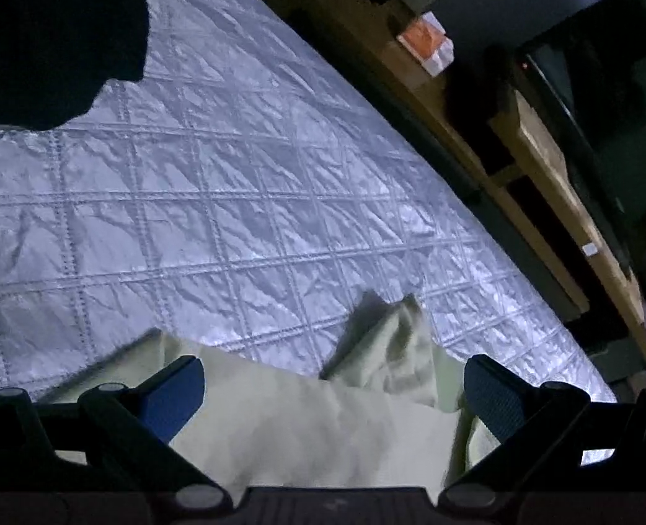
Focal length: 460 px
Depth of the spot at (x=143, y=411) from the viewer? About 9.9 cm.
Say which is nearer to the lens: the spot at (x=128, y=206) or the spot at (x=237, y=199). The spot at (x=128, y=206).
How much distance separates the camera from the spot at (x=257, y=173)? About 34.5 cm.
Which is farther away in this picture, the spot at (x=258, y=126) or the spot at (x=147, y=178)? The spot at (x=258, y=126).
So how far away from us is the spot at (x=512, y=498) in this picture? About 5.7 cm.
